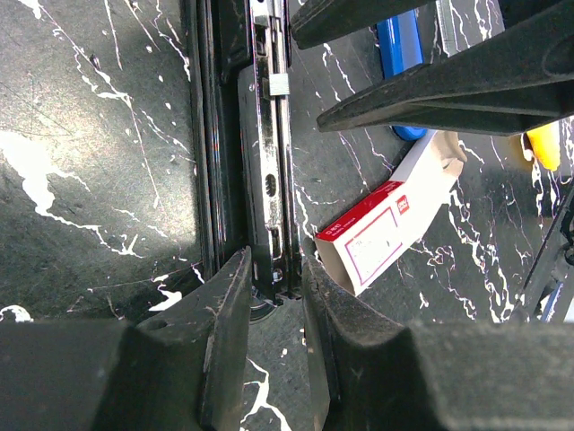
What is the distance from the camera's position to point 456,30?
10.31 inches

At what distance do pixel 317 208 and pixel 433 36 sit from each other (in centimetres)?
16.1

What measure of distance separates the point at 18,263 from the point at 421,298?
0.238 meters

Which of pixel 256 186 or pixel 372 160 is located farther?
pixel 372 160

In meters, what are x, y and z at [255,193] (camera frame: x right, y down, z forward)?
(-0.010, -0.010, 0.140)

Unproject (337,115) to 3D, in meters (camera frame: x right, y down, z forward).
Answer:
(0.021, -0.037, 0.128)

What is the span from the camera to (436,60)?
24.8 cm

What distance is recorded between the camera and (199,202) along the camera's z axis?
0.150 m

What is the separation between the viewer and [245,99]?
137 millimetres

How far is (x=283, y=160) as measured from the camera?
0.457 feet

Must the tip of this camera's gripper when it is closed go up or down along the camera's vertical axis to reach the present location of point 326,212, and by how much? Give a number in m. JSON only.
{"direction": "up", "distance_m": 0.022}

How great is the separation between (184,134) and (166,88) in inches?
0.74

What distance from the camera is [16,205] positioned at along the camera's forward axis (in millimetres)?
114

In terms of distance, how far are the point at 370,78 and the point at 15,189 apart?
185mm

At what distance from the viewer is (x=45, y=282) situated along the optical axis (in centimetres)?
11.9

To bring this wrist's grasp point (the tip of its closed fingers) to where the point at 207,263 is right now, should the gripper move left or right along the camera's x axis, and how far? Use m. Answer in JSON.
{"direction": "left", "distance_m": 0.030}

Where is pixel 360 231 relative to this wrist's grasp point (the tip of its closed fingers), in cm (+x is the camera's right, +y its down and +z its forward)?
(4.4, -1.2, 3.8)

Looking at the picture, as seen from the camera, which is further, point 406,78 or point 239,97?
point 239,97

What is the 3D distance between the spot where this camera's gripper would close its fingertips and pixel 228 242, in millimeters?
22

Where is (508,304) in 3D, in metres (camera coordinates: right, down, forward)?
(0.226, 0.086, 0.344)

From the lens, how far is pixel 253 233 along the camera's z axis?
144mm

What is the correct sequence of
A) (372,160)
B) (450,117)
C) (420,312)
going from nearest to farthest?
(450,117), (372,160), (420,312)

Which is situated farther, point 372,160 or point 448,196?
point 448,196

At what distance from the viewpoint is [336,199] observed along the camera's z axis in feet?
0.650

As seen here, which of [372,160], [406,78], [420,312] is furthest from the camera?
[420,312]

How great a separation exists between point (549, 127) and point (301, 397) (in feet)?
1.136
